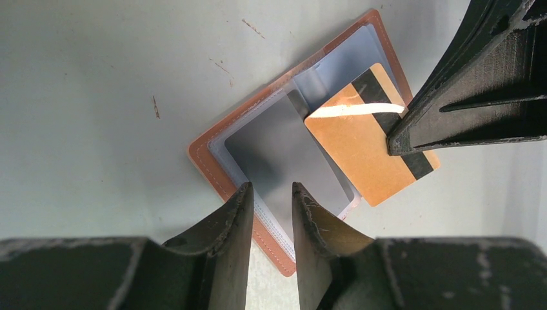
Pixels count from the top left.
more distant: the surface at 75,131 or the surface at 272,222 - The surface at 272,222.
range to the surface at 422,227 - 244 mm.
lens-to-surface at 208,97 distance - 143 mm.
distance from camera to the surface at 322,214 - 98 mm.
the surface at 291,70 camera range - 165 mm.
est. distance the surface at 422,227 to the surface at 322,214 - 190 mm.
